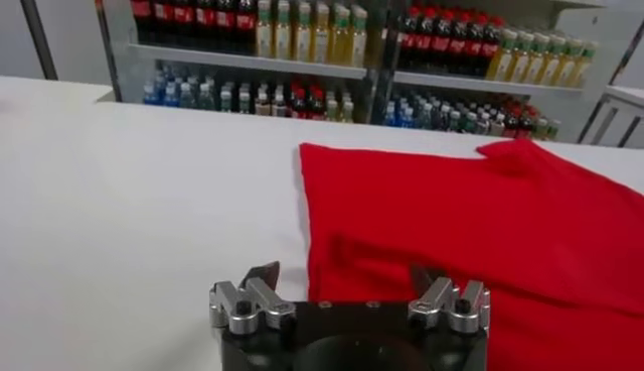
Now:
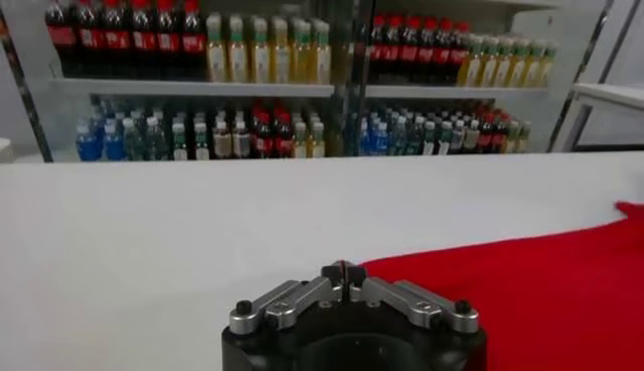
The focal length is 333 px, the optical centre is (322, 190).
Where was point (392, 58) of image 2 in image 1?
[424, 47]
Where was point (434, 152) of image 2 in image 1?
hidden
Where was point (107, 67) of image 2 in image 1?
[172, 37]
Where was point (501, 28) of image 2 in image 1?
[545, 25]
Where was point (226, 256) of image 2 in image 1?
[248, 170]
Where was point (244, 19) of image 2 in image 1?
[290, 2]
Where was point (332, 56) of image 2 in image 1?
[367, 42]
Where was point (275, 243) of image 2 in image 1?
[281, 167]
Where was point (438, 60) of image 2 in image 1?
[469, 52]
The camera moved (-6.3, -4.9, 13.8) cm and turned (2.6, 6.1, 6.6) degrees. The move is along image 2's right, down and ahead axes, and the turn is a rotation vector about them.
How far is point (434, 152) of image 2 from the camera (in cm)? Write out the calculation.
Same point in image 1: hidden, so can't triangulate
Estimated depth ≈ 145.2 cm
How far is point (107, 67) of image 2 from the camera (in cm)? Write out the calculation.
Same point in image 1: (172, 37)
Lens distortion: small
Corrected for the turn = (172, 37) rotated by (-2.6, -6.1, -6.6) degrees = (114, 67)
Parallax in x = 114 - 107 = 7 px, too small to triangulate
Estimated depth ≈ 102.1 cm
